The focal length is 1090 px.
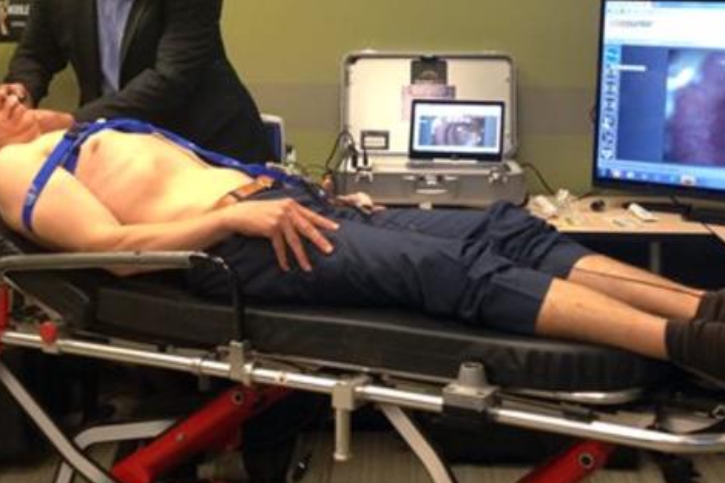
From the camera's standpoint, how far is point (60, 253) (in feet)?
6.55

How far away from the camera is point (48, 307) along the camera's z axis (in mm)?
2004

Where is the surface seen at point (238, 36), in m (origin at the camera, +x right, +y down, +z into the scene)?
(-0.39, -0.64, 3.42)

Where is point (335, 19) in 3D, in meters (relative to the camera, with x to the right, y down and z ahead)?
(-0.08, -0.69, 3.38)

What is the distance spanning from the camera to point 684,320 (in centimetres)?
168

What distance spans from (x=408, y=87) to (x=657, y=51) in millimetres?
778

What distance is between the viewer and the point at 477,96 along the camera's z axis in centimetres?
333

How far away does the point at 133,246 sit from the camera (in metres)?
1.99

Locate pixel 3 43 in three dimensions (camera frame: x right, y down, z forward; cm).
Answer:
(-110, -61, 339)

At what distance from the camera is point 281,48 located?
11.2ft

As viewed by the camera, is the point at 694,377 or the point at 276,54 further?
the point at 276,54

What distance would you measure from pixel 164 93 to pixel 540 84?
4.07ft

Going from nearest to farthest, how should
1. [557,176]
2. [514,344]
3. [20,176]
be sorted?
[514,344], [20,176], [557,176]

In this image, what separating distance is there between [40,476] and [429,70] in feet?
5.25

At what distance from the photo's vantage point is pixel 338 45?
3.39 metres

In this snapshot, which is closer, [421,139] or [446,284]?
[446,284]

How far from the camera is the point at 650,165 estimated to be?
3.04 meters

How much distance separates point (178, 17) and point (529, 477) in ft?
5.12

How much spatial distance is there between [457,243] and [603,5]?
4.65 feet

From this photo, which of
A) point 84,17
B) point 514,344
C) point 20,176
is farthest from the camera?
point 84,17

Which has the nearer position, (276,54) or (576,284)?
(576,284)

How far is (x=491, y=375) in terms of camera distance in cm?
170

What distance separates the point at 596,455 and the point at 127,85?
165 cm
